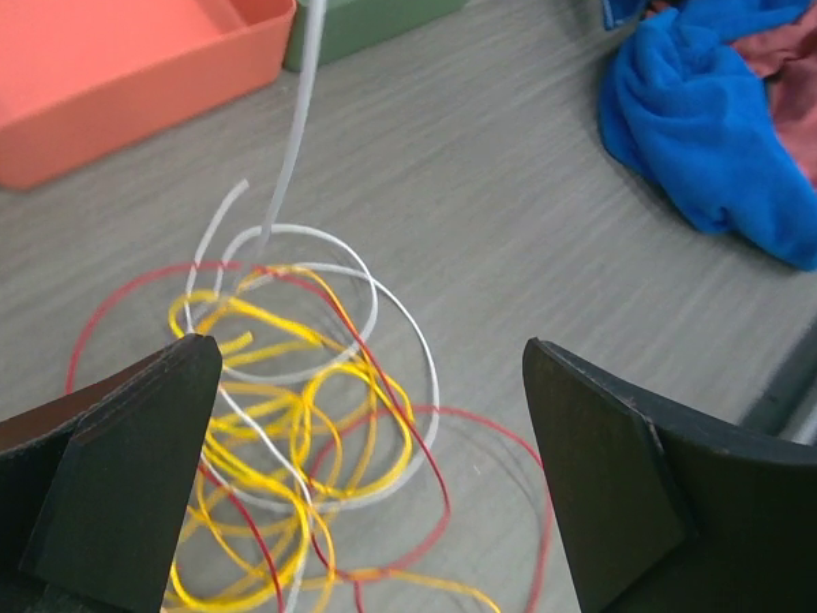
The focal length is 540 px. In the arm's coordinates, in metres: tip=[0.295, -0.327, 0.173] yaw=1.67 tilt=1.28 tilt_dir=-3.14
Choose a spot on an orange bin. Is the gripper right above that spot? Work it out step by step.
Orange bin: pixel (75, 56)
Where the gripper would land: (288, 427)
Error right in the picture: about -0.138 m
Error up in the picture: about 0.206 m
Picture right, in the arm's axes = (cos(yaw), sin(yaw)) = (cos(1.67), sin(1.67)) = (-0.099, 0.995)
Picture up, in the arm's axes = (-sin(yaw), cos(yaw)) = (-0.995, -0.099)
Move = error right * picture right + error up * picture up = -0.138 * (-0.099, 0.995) + 0.206 * (-0.995, -0.099) = (-0.191, -0.158) m
Goal = tip + move = (0.295, -0.327) + (-0.191, -0.158) = (0.104, -0.485) m
Length of the move = sqrt((-0.191)^2 + (-0.158)^2) = 0.248 m
Lined up (within 0.02 m)? 0.248 >= 0.02, so no
